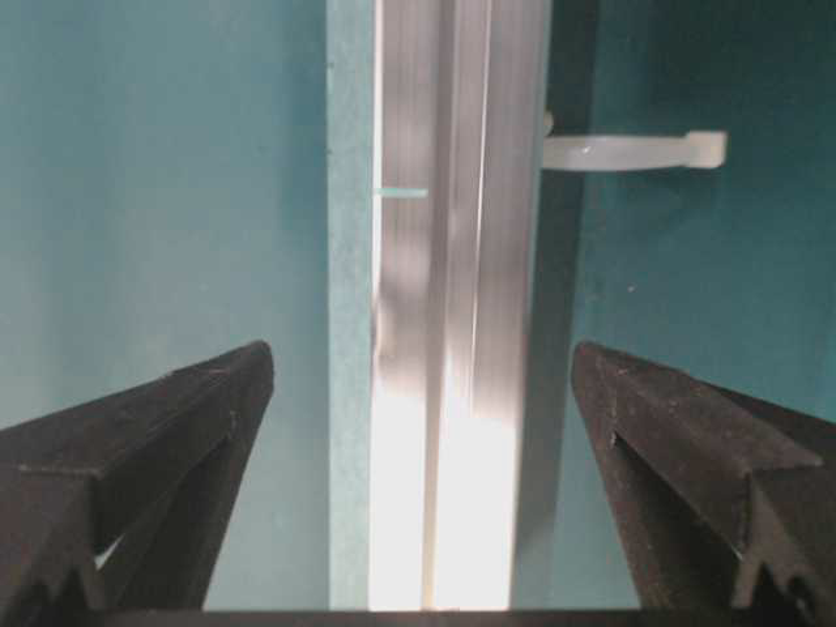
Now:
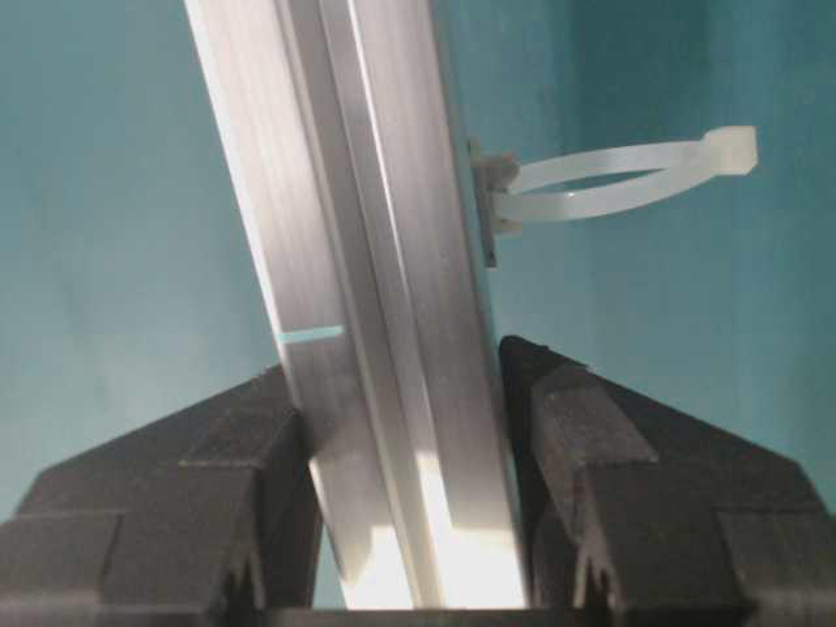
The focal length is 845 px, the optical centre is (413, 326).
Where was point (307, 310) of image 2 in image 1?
moved
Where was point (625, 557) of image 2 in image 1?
on the gripper
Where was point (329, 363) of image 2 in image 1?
moved
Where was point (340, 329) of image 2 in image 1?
moved
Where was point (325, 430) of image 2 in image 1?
moved
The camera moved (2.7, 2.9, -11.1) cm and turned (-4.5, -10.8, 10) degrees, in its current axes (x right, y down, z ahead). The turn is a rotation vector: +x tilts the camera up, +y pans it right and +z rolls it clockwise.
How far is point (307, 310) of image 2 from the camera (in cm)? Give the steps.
Same point in image 1: it moved, so can't triangulate
Estimated depth ≈ 11.1 cm
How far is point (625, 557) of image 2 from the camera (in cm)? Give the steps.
Same point in image 1: it moves with the camera, so can't triangulate
Estimated depth ≈ 7.3 cm
